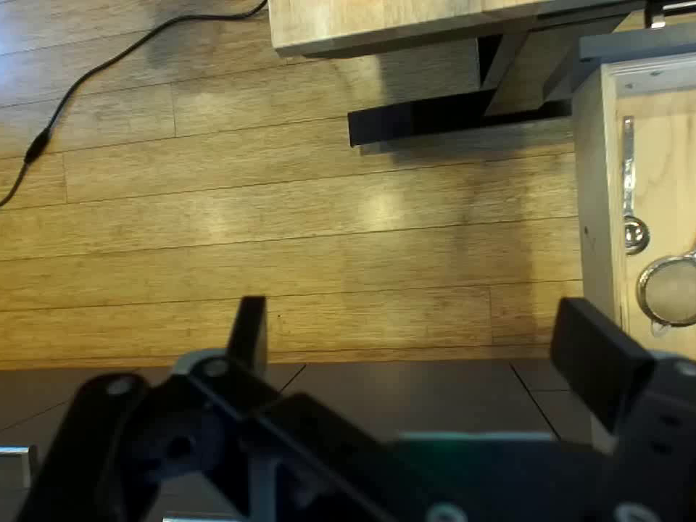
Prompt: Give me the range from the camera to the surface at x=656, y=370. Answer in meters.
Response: It's about 0.124 m away.

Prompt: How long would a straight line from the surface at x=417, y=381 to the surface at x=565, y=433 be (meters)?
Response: Straight line: 0.343 m.

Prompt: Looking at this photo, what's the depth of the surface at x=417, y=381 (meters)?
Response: It's about 1.006 m away.

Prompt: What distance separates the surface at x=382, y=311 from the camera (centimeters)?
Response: I'd estimate 123.8 cm.

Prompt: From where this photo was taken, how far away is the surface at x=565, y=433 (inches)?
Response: Its depth is about 27.4 in.

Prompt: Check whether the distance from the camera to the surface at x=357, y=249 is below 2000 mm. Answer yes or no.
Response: yes

